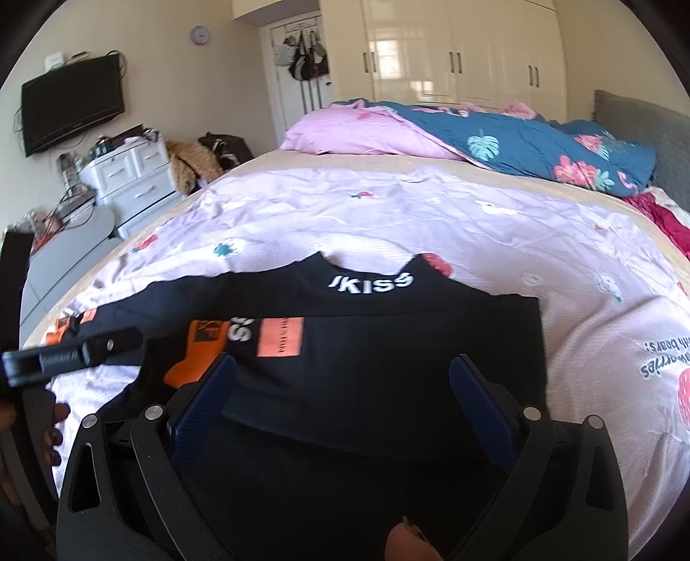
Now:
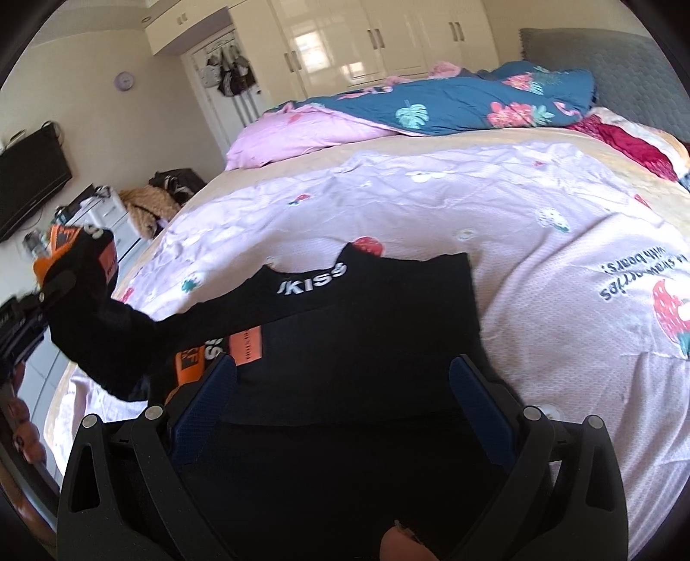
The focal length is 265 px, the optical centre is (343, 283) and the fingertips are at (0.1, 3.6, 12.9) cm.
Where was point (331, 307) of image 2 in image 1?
[388, 318]
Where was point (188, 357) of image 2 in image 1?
[206, 329]
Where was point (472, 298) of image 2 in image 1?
[541, 347]
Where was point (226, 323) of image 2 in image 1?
[261, 303]
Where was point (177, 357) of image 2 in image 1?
[193, 325]
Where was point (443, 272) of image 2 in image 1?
[512, 312]
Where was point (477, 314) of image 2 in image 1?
[544, 365]
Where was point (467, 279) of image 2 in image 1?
[537, 326]
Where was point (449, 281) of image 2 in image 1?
[518, 323]
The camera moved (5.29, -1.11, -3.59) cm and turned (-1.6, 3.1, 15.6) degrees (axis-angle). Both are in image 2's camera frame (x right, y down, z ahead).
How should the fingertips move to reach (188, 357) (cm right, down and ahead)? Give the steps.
Same point in image 1: (206, 329)
Lens distortion: too large to triangulate
Depth by eye ≈ 28.0 cm
Right of the camera ≈ -19.4 cm
Down from the camera ≈ 9.2 cm
From the fingertips = (right, down, depth) - fingertips = (-19.4, 9.2, 28.0) - (0.1, 3.6, 12.9) = (-19.5, 5.6, 15.1) cm
Between the fingers? no
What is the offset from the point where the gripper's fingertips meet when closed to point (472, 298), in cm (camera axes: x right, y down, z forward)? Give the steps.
Same point in image 1: (541, 347)
Lens distortion: too large to triangulate
Depth by eye ≈ 23.0 cm
Right of the camera ≈ 12.3 cm
Down from the camera ≈ 1.4 cm
From the fingertips = (right, down, depth) - fingertips = (12.3, 1.4, 23.0) - (0.1, 3.6, 12.9) = (12.2, -2.2, 10.1) cm
Between the fingers? no
